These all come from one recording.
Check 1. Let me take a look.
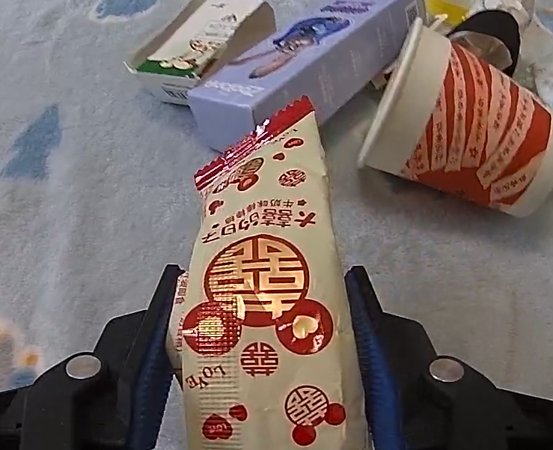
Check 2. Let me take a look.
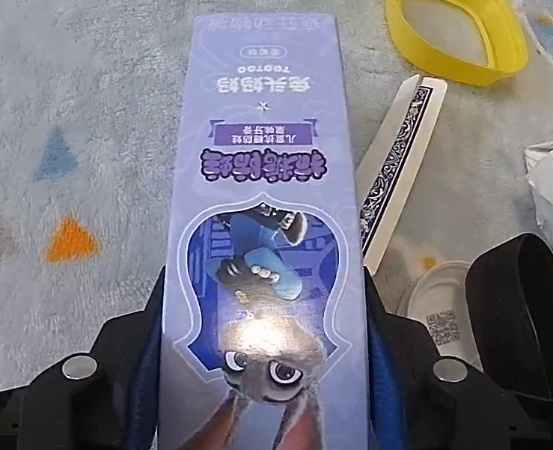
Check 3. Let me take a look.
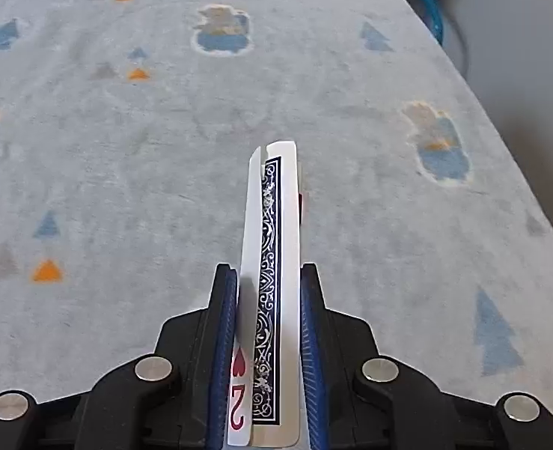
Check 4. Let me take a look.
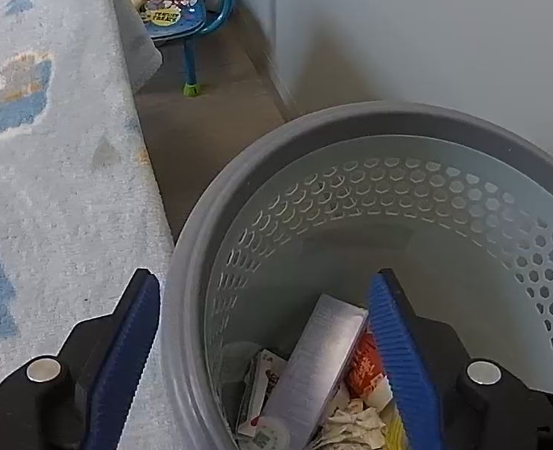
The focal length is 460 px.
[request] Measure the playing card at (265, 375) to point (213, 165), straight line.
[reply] 21.3 inches.
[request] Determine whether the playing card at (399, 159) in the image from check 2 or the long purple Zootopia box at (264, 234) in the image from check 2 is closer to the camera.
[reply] The long purple Zootopia box.
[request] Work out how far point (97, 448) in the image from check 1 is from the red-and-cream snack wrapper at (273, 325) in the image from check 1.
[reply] 1.6 inches.
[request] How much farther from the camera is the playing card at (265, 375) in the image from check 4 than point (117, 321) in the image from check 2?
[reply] 10.8 inches.
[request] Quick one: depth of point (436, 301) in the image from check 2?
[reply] 5.7 inches.
